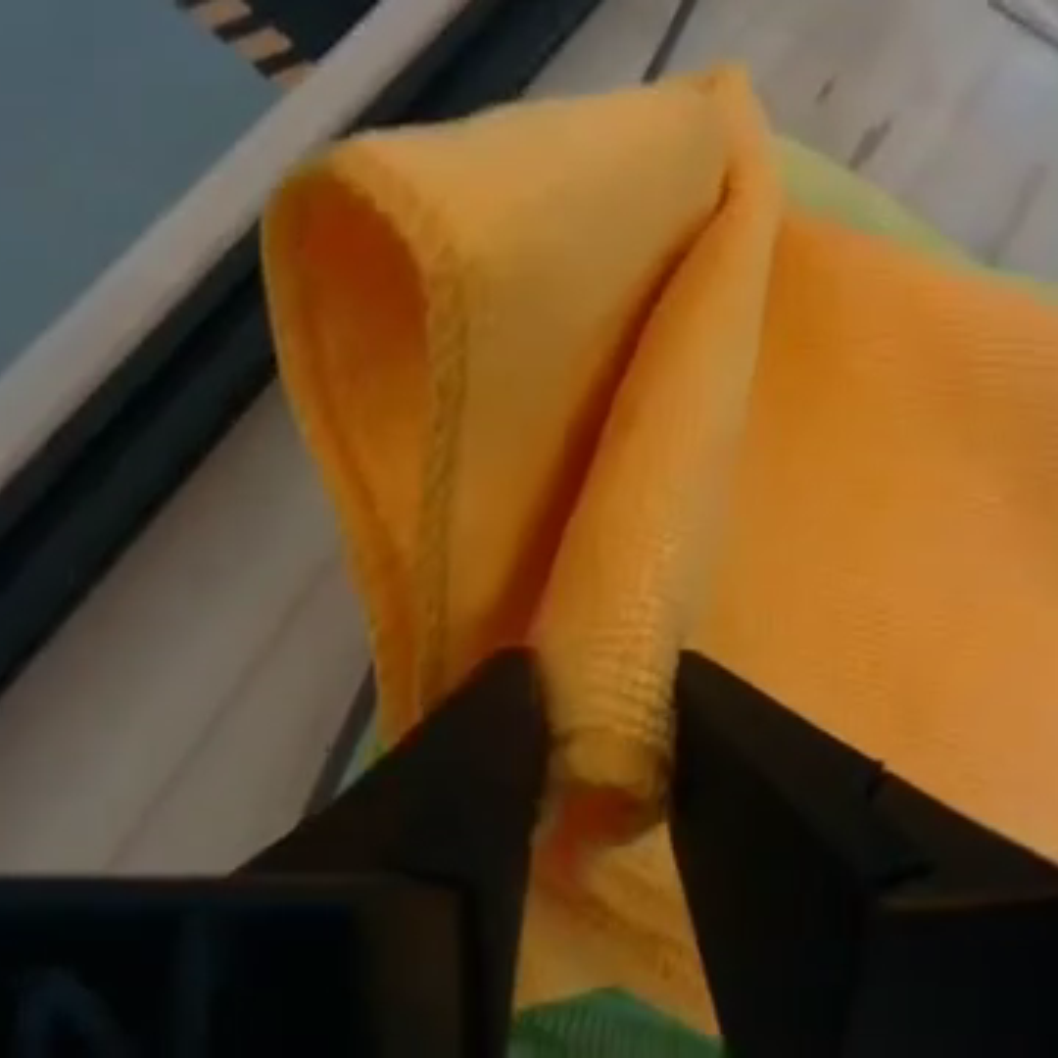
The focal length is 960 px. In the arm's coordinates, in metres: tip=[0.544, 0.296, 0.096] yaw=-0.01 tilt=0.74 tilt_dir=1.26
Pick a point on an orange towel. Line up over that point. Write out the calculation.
Orange towel: pixel (697, 427)
Going straight down, the gripper lands at: (612, 705)
Gap right in the image: about 0.007 m
Gap up in the image: about 0.030 m
Image right, in the arm's axes = (cos(yaw), sin(yaw)) = (cos(-0.01), sin(-0.01)) = (1.000, -0.010)
Image up, in the arm's axes = (-sin(yaw), cos(yaw)) = (0.010, 1.000)
Move = gap right * image right + gap up * image up = 0.007 * (1.000, -0.010) + 0.030 * (0.010, 1.000) = (0.007, 0.030) m
Target = tip + move = (0.544, 0.296) + (0.007, 0.030) = (0.551, 0.326) m
Length of the move = sqrt(0.007^2 + 0.030^2) = 0.031 m
Already lined up (within 0.02 m)? 0.031 >= 0.02, so no
